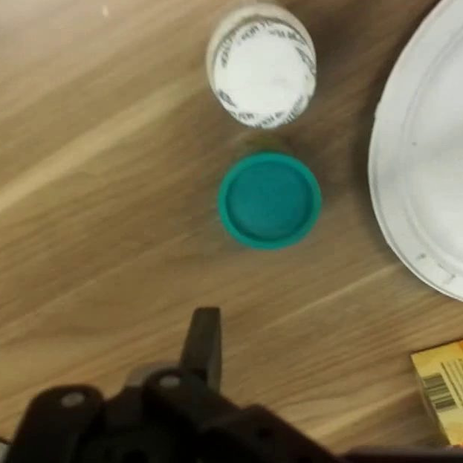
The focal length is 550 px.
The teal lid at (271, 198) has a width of 50 mm.
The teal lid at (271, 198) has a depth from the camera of 270 mm.
